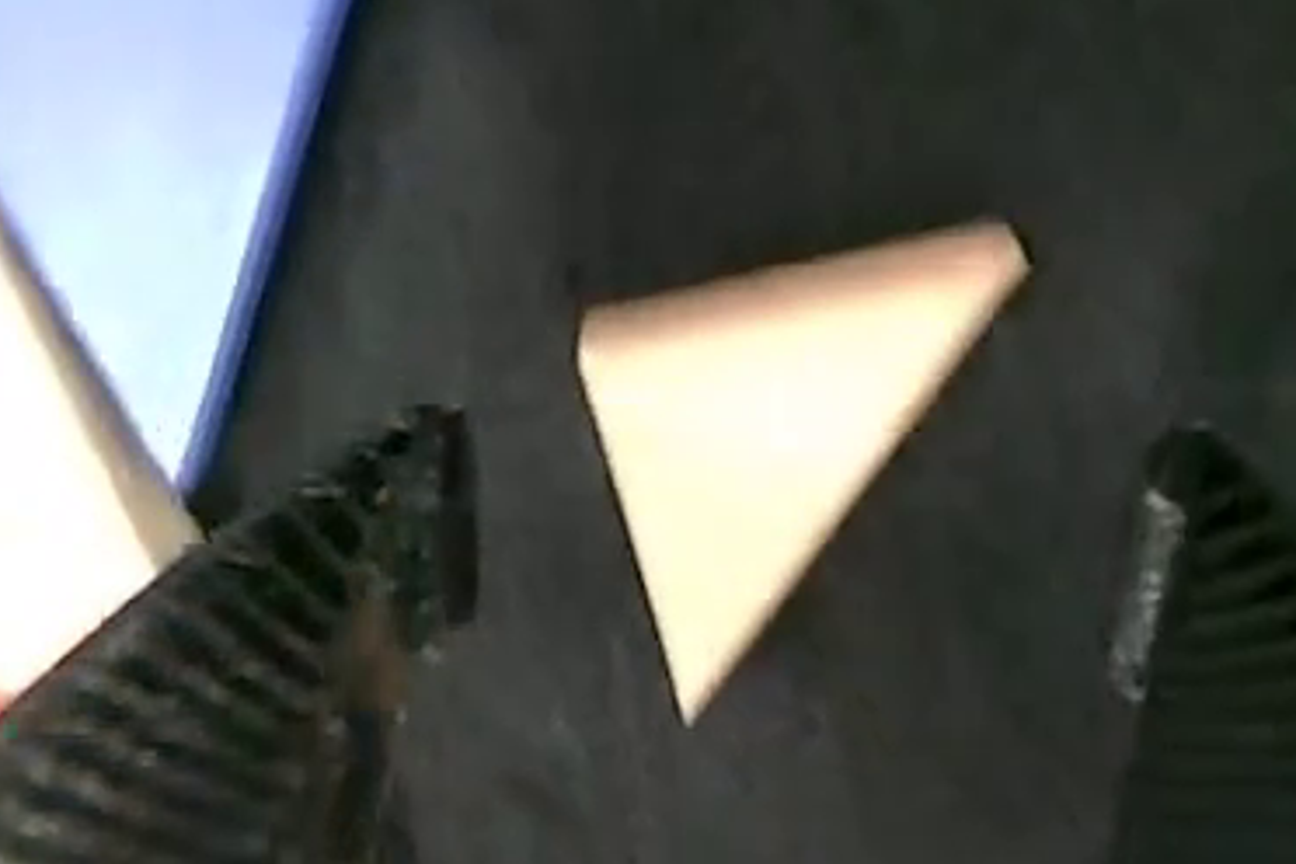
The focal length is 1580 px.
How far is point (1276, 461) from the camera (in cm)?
13.3
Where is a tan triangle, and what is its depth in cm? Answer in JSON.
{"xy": [761, 395], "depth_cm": 12.4}
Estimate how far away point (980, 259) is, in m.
0.122
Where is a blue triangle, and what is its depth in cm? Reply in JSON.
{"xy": [120, 47], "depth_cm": 12.1}
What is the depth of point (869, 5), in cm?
12.2
